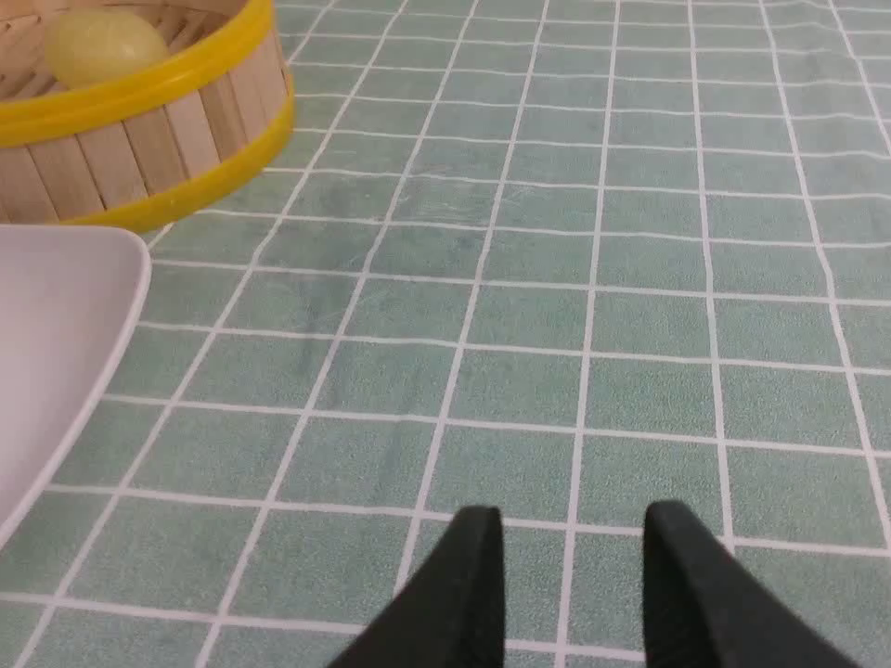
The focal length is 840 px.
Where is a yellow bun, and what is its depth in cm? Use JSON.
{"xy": [105, 43], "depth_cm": 39.4}
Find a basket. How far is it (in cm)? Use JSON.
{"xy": [122, 151], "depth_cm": 35.6}
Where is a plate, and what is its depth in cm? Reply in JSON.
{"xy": [34, 286], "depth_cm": 33.5}
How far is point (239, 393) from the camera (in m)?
0.304
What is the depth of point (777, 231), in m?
0.378
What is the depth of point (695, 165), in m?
0.421
